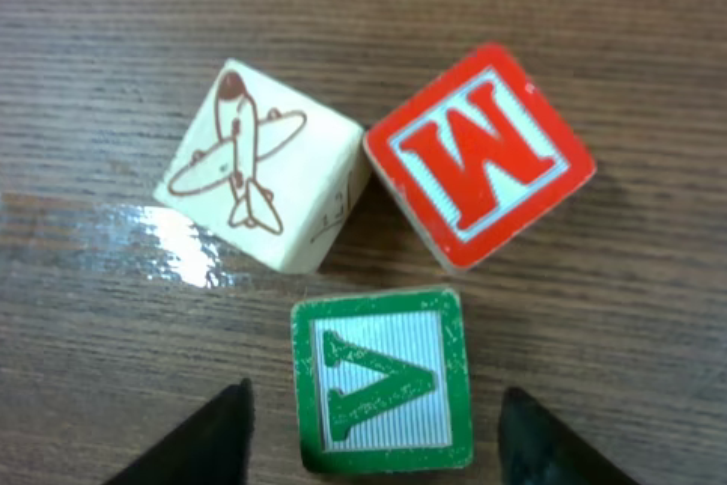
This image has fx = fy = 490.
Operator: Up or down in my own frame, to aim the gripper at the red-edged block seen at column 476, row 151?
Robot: up
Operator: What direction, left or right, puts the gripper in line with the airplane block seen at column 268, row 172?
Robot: left
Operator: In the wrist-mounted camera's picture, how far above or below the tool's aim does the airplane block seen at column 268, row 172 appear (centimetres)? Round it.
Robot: 4cm up
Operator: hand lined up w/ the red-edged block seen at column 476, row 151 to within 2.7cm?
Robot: no
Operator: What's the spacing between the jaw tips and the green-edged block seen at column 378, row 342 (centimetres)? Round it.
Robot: approximately 2cm
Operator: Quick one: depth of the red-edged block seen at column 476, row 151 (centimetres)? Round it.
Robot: approximately 8cm
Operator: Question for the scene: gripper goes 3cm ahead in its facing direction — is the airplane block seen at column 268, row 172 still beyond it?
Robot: no
